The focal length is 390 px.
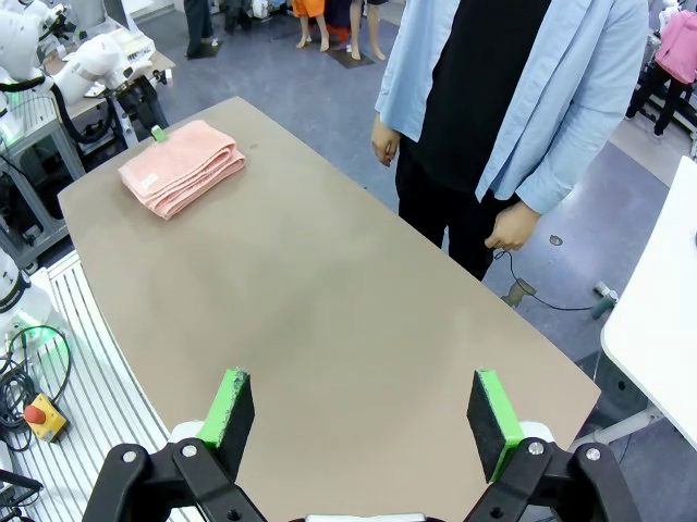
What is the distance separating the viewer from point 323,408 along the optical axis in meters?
0.573

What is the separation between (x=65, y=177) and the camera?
187.0cm

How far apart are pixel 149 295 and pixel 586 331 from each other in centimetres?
180.3

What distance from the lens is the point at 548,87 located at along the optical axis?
1.731ft

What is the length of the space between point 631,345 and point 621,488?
0.793 meters

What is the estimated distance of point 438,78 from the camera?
2.204ft

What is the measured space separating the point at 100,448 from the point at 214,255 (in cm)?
47.3

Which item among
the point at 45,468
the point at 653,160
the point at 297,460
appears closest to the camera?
the point at 297,460

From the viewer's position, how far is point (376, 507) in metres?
0.489

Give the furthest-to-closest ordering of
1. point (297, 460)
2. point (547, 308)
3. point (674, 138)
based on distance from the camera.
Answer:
point (674, 138)
point (547, 308)
point (297, 460)

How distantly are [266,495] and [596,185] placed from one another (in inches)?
103.82

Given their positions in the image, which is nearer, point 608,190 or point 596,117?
point 596,117

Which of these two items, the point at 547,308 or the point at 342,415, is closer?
the point at 342,415

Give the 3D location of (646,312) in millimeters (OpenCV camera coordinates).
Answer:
(664, 102, 706)

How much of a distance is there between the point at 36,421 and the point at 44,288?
40.3 centimetres

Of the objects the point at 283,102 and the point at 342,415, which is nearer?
the point at 342,415

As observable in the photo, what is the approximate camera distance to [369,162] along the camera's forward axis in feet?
7.327

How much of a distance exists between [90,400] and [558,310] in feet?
6.071

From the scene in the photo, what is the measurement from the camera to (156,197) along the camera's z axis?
2.458 ft

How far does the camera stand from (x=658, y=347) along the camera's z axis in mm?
657

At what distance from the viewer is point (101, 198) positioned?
0.811m

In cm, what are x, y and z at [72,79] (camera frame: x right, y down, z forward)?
(-65.4, -43.9, 67.4)

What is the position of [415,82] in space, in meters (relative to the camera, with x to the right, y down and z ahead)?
(0.127, -0.373, 0.721)
